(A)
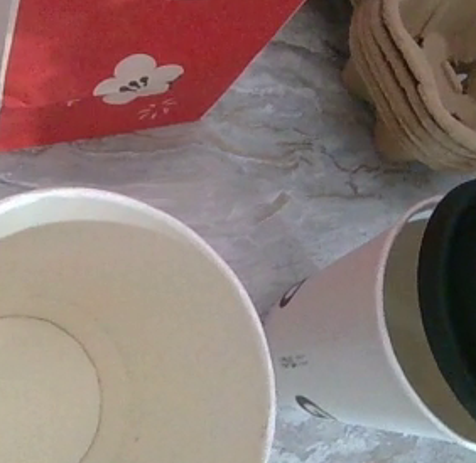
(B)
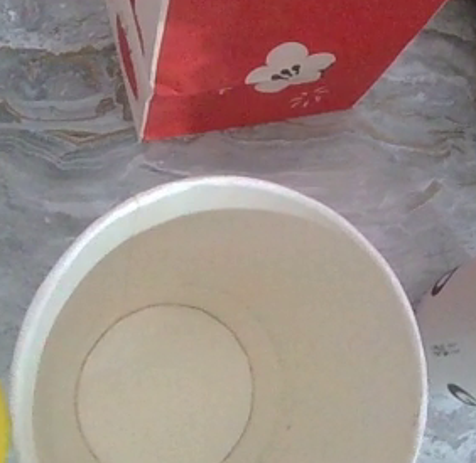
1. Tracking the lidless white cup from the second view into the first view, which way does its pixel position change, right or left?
left
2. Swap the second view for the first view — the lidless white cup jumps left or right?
left
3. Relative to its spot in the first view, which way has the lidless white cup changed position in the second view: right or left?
right
